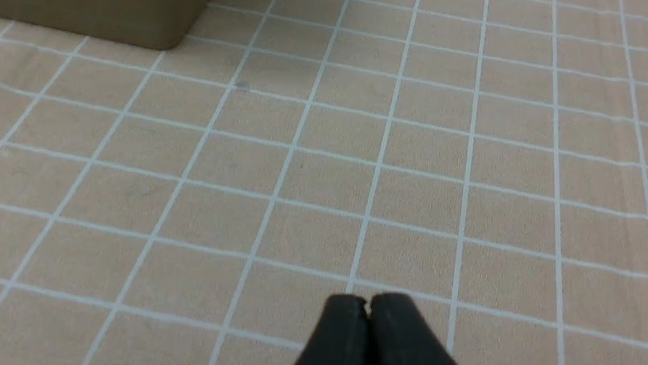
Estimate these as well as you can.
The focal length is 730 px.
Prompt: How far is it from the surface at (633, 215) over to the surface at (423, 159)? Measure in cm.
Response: 11.3 centimeters.

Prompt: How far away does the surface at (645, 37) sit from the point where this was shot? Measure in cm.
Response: 49.6 centimeters.

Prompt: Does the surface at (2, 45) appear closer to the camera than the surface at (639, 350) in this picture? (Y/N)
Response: N.

